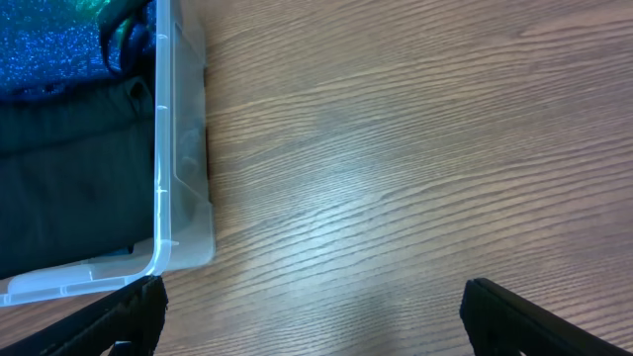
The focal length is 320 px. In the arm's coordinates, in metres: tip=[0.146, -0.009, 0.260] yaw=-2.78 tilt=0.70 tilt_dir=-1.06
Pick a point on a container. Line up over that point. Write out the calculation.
Container: pixel (181, 246)
Spot straight below the gripper: (344, 271)
Offset right in the image ~ -0.140 m
Offset up in the image ~ 0.022 m
Image right, in the arm's axes = (cos(yaw), sin(yaw)) = (cos(-2.78), sin(-2.78)) = (-0.935, -0.354)
Image up, in the arm's axes = (-sin(yaw), cos(yaw)) = (0.354, -0.935)
Move = offset right * image right + offset up * image up = -0.140 * (-0.935, -0.354) + 0.022 * (0.354, -0.935) = (0.139, 0.029) m
Target = tip + move = (0.146, -0.009) + (0.139, 0.029) = (0.285, 0.020) m
Distance to move = sqrt(0.139**2 + 0.029**2) = 0.142 m
Already lined up (within 0.02 m)? 0.142 >= 0.02, so no
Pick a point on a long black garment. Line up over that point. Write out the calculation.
Long black garment: pixel (77, 158)
Spot straight below the gripper: (344, 271)
Offset right in the image ~ -0.263 m
Offset up in the image ~ 0.108 m
Image right, in the arm's axes = (cos(yaw), sin(yaw)) = (cos(-2.78), sin(-2.78)) = (-0.935, -0.354)
Image up, in the arm's axes = (-sin(yaw), cos(yaw)) = (0.354, -0.935)
Move = offset right * image right + offset up * image up = -0.263 * (-0.935, -0.354) + 0.108 * (0.354, -0.935) = (0.284, -0.008) m
Target = tip + move = (0.146, -0.009) + (0.284, -0.008) = (0.430, -0.017) m
Distance to move = sqrt(0.284**2 + (-0.008)**2) = 0.284 m
Already lined up (within 0.02 m)? 0.284 >= 0.02, so no
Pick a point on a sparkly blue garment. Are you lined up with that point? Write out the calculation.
Sparkly blue garment: pixel (51, 58)
Spot straight below the gripper: (344, 271)
Offset right in the image ~ -0.272 m
Offset up in the image ~ 0.196 m
Image right, in the arm's axes = (cos(yaw), sin(yaw)) = (cos(-2.78), sin(-2.78)) = (-0.935, -0.354)
Image up, in the arm's axes = (-sin(yaw), cos(yaw)) = (0.354, -0.935)
Move = offset right * image right + offset up * image up = -0.272 * (-0.935, -0.354) + 0.196 * (0.354, -0.935) = (0.324, -0.087) m
Target = tip + move = (0.146, -0.009) + (0.324, -0.087) = (0.470, -0.096) m
Distance to move = sqrt(0.324**2 + (-0.087)**2) = 0.335 m
Lined up (within 0.02 m)? 0.335 >= 0.02, so no
